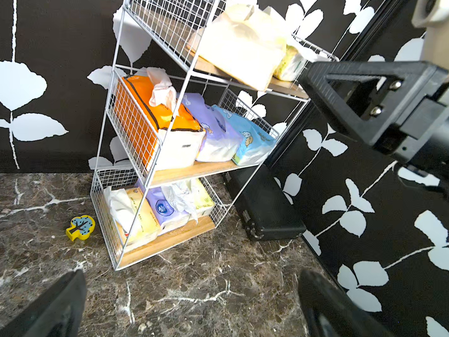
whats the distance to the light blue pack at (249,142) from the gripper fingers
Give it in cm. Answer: Estimated at 35.9 centimetres.
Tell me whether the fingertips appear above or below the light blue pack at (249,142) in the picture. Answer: In the picture, the fingertips are below the light blue pack at (249,142).
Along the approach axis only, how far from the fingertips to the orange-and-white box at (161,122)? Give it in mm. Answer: Around 225 millimetres forward.
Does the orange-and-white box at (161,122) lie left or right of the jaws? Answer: Pretty sure it's left.
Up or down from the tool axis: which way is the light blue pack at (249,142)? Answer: Shift down.
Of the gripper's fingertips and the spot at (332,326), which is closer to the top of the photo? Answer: The gripper's fingertips are nearer the top of the photo than the spot at (332,326).
